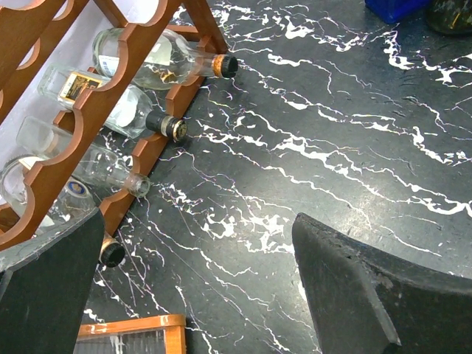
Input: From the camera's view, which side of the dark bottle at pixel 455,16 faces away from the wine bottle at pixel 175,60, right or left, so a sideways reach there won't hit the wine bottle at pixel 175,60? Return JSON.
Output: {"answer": "right"}
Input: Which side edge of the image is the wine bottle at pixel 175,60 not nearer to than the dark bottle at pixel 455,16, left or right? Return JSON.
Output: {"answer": "right"}
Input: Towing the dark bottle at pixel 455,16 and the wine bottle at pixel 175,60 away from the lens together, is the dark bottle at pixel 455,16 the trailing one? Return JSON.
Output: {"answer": "yes"}
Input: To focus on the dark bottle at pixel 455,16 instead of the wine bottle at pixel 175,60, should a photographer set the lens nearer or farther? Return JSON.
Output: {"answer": "nearer"}
